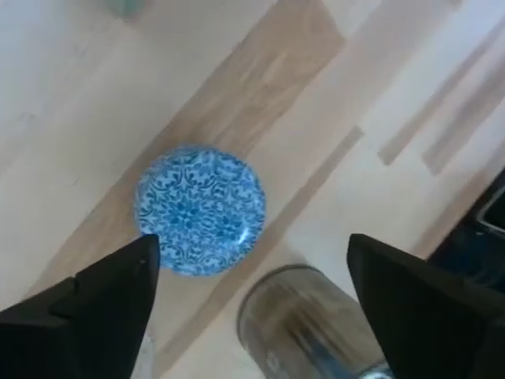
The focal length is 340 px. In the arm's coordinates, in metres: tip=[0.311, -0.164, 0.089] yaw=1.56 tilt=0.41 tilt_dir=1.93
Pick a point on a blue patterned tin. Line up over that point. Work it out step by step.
Blue patterned tin: pixel (200, 212)
Spot straight below the gripper: (201, 209)
Offset right in the picture: about 0.000 m
Offset up in the picture: about -0.002 m
Picture right, in the arm's axes = (cos(yaw), sin(yaw)) = (cos(1.56), sin(1.56)) = (0.011, 1.000)
Picture up, in the arm's axes = (-sin(yaw), cos(yaw)) = (-1.000, 0.011)
Move = offset right * picture right + offset up * picture up = 0.000 * (0.011, 1.000) + (-0.002) * (-1.000, 0.011) = (0.002, 0.000) m
New position = tip + move = (0.311, -0.164) + (0.002, 0.000) = (0.313, -0.164) m
Length of the move = sqrt(0.002^2 + 0.000^2) = 0.002 m
Lined up already (within 0.02 m)? 0.002 < 0.02, so yes
